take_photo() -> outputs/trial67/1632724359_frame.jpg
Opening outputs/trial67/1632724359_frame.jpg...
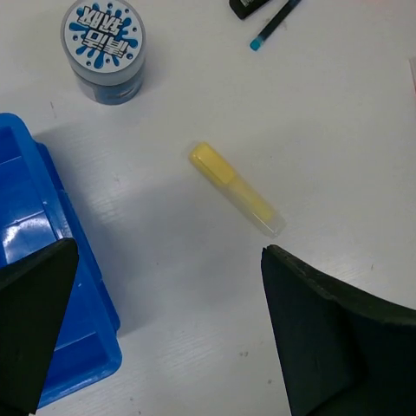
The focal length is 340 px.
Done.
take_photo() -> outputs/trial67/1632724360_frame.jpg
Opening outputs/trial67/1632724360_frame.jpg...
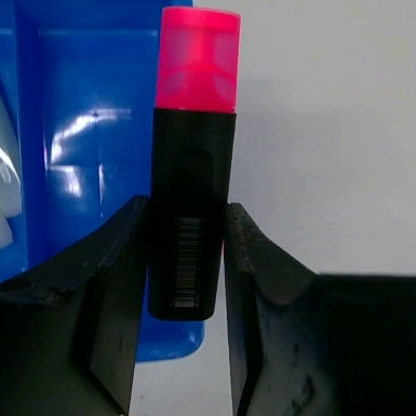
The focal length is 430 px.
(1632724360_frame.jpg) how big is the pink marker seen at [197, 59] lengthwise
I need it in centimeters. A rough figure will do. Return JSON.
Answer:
{"answer_cm": 10}
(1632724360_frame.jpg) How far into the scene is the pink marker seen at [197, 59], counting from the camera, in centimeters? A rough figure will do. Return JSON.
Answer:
{"answer_cm": 12}
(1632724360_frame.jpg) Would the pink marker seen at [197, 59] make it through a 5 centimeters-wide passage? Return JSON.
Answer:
{"answer": true}
